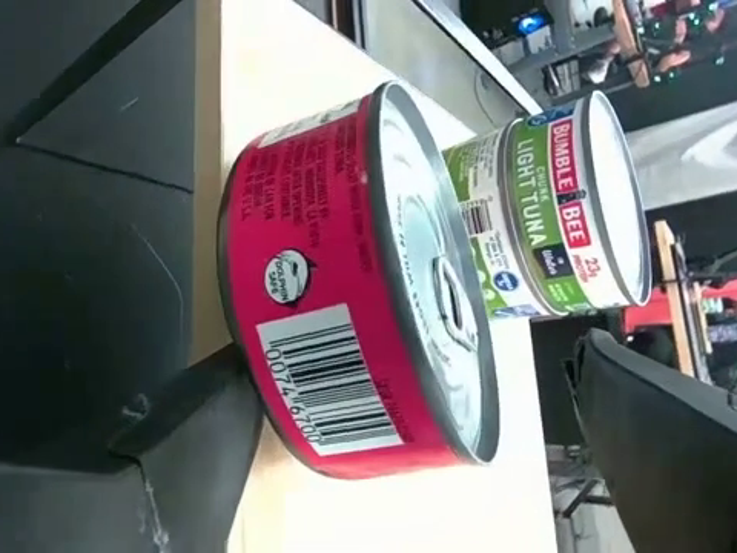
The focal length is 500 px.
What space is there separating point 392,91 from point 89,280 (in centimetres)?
19.3

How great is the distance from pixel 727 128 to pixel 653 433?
490.6 centimetres

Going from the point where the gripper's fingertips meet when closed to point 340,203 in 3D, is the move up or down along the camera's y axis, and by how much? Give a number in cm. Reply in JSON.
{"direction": "up", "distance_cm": 3.0}

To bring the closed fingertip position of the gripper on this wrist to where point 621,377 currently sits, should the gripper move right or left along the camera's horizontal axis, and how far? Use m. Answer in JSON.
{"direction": "right", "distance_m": 0.030}

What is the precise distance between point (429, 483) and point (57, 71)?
0.247 m

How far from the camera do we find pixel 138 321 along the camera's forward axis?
9.84 inches

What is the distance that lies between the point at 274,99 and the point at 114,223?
14.9 cm

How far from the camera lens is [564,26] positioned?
9.364 ft

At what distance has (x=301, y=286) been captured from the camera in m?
0.084

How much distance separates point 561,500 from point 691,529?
3017 millimetres

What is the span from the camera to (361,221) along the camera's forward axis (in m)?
0.080

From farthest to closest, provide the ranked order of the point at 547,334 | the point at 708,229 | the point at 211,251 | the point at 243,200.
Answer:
the point at 708,229 > the point at 547,334 > the point at 211,251 > the point at 243,200

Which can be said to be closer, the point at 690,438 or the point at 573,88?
the point at 690,438

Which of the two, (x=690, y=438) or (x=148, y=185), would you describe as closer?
(x=690, y=438)

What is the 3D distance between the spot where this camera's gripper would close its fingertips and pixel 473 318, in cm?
3.1

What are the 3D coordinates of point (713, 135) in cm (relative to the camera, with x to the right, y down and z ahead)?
(280.7, -114.5, 394.1)

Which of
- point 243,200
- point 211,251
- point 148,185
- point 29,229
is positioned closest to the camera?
point 243,200

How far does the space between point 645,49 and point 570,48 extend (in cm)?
53.2

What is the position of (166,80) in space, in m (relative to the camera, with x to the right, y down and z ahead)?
(-0.115, -0.112, 0.286)

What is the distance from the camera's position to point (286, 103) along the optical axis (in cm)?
14.3

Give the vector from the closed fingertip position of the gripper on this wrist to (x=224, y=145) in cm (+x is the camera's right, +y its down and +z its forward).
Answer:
(-4.9, -5.0, 1.4)

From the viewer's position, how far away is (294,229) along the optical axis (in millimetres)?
85

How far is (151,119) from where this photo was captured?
0.899 feet

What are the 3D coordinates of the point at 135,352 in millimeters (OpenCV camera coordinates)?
(-113, 37, 246)

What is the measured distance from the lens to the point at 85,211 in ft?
0.781

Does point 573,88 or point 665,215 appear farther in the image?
point 665,215

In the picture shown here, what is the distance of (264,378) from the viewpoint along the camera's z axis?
0.090 m
